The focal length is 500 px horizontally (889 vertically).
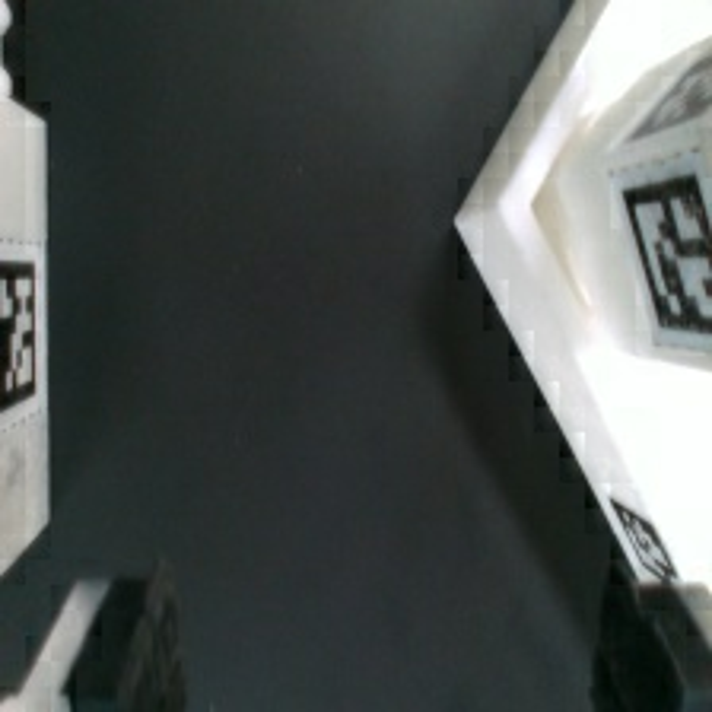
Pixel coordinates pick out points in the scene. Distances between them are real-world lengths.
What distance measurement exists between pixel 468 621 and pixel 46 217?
0.15 metres

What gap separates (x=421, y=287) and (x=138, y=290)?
0.09m

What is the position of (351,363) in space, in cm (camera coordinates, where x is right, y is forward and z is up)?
(-0.3, 16.3, -0.2)

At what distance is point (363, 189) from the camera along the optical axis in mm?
157

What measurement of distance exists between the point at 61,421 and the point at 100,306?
0.02 m

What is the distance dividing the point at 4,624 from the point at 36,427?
0.04 m

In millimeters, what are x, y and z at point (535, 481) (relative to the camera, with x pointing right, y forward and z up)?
(62, 178, -26)

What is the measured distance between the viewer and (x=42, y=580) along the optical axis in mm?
154

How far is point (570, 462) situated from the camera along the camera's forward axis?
0.591ft

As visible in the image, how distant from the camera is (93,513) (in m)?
0.15

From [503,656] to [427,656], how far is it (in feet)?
0.09

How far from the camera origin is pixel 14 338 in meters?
0.14

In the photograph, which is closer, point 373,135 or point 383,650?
point 373,135

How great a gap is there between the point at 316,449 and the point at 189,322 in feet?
0.15

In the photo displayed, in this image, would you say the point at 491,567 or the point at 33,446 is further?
the point at 491,567

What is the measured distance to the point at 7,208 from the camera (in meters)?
0.13

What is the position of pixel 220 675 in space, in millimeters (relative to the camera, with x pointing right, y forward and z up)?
(-47, 168, -61)

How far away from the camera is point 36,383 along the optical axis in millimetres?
146

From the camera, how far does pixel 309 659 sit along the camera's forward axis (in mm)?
173

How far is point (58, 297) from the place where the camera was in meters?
0.14
